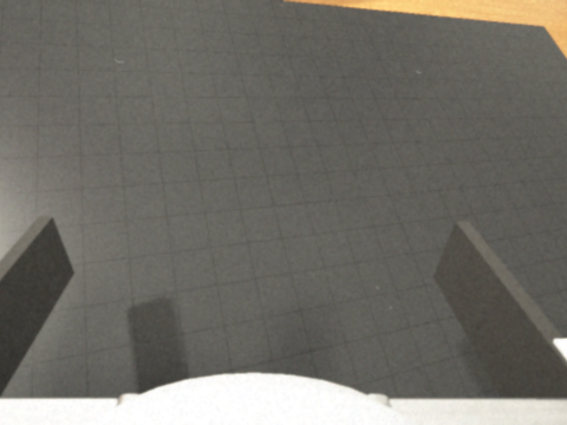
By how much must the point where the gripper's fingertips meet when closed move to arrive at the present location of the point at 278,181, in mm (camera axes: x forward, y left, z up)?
(63, -5, 25)

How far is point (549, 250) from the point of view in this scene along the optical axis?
19.9cm

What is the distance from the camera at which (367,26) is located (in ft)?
0.781

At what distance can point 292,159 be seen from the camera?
0.173 m

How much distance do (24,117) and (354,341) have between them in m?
0.163

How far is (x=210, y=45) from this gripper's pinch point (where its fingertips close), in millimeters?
136

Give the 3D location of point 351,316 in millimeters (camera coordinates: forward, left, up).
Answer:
(148, -28, -43)

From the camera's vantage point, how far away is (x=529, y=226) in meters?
0.202

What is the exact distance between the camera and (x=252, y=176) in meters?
0.163

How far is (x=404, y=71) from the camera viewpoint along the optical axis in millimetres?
229

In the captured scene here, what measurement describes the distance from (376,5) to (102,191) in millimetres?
2051

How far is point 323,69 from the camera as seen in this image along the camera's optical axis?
0.208 meters

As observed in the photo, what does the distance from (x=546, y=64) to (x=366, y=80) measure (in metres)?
0.169

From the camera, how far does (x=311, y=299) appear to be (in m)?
0.146

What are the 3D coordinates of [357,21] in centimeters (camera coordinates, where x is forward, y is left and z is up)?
(23.7, -4.8, 12.5)

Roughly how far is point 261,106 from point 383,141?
2.70 inches

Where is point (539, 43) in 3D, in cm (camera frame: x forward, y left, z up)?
(29.5, -20.2, 13.4)

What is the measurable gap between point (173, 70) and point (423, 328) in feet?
0.549

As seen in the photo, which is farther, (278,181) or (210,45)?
(210,45)

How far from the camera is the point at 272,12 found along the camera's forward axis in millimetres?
216

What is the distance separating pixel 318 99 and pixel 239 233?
0.303 ft
